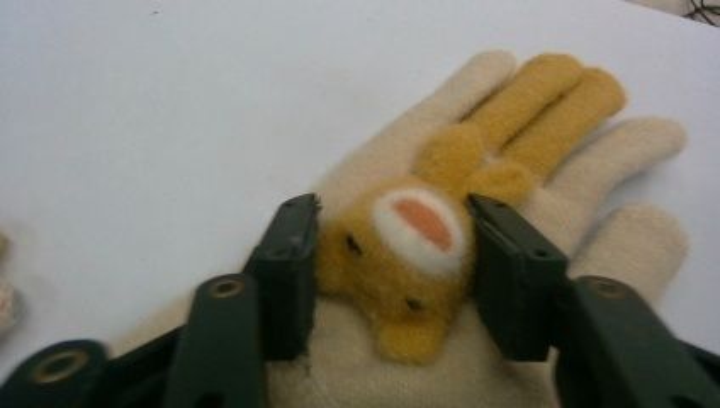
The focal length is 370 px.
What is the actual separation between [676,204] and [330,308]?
0.126m

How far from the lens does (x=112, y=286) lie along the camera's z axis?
108mm

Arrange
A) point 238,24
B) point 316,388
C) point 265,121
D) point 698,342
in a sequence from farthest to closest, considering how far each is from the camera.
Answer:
point 238,24, point 265,121, point 698,342, point 316,388

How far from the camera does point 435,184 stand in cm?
9.1

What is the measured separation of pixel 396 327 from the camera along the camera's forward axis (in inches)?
2.93

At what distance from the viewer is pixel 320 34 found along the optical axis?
0.171m

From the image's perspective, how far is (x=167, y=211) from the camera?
4.78 inches

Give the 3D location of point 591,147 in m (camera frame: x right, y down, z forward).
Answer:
(0.079, -0.020, 0.123)

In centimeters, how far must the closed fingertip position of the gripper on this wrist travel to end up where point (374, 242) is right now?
3.7

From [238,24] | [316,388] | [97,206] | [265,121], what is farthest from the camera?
[238,24]

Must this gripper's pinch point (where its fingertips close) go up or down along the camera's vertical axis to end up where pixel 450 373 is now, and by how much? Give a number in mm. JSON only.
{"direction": "down", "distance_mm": 25}

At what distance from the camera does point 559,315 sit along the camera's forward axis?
6.7 cm

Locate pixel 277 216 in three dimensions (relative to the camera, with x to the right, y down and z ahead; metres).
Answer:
(-0.019, 0.003, 0.087)

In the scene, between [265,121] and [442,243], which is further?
[265,121]

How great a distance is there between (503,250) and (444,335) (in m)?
0.022

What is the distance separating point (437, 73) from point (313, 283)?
11.6 centimetres

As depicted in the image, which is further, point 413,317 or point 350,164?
point 350,164

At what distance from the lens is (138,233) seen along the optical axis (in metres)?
0.117

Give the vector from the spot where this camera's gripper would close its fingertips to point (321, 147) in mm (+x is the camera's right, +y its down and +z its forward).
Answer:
(-23, -30, 24)

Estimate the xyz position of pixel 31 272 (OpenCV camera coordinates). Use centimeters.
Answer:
(-9.9, 2.0, 11.1)

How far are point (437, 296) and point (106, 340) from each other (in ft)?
0.300

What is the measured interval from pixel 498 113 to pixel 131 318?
132 millimetres

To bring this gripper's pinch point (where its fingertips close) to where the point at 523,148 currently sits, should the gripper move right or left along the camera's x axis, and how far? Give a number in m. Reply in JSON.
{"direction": "right", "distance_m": 0.045}

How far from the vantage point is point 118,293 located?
0.107m

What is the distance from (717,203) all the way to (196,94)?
19.7 centimetres

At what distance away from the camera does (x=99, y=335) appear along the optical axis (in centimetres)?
10.1
